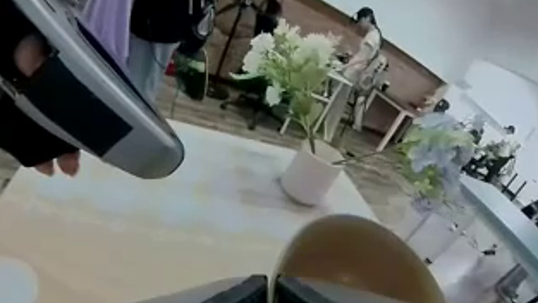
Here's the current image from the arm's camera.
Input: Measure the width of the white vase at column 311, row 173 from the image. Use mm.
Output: It's about 78 mm across.
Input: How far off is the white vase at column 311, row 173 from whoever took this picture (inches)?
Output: The depth is 16.1 in.
